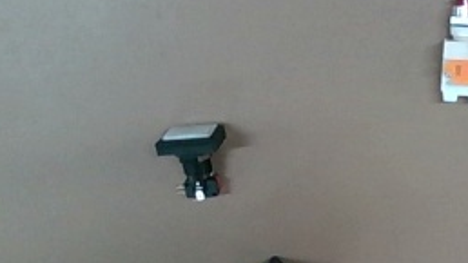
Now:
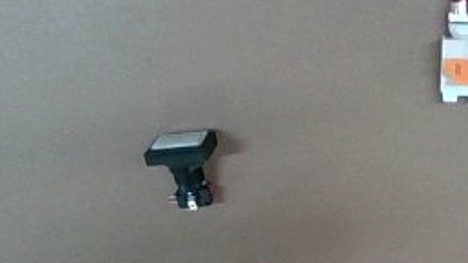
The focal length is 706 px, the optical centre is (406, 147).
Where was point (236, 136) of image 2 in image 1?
[244, 130]
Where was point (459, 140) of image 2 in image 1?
[458, 139]
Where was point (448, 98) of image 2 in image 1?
[449, 98]
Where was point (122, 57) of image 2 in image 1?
[137, 51]
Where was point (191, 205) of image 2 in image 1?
[198, 196]
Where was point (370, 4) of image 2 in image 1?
[376, 6]
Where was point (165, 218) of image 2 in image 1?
[174, 207]
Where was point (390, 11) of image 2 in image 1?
[395, 14]
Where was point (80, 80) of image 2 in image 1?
[96, 72]
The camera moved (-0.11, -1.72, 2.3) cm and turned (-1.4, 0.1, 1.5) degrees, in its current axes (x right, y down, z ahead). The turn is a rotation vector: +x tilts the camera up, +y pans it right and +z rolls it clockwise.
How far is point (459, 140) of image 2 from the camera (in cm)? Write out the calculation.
In image 1: (458, 139)
Lens distortion: small
Without the rotation = (458, 139) rotated by (1.4, -0.1, -1.5) degrees = (456, 120)
Shift in y = 120 - 140 = -20 px
Pixels from centre = 120 - 147 = -27 px
Depth = (focal length * move down - pixels from centre * move ahead) / shift = (706 * (-1.72) - (-27) * 2.3) / (-20) = (-1214.32 - (-62.1)) / (-20) = -1152.22 / (-20) = 57.6 cm
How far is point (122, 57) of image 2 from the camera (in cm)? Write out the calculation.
In image 1: (137, 51)
Lens distortion: small
Without the rotation = (137, 51) rotated by (1.4, -0.1, -1.5) degrees = (132, 40)
Shift in y = 40 - 57 = -17 px
Pixels from centre = 40 - 147 = -107 px
Depth = (focal length * move down - pixels from centre * move ahead) / shift = (706 * (-1.72) - (-107) * 2.3) / (-17) = (-1214.32 - (-246.1)) / (-17) = -968.22 / (-17) = 57.0 cm
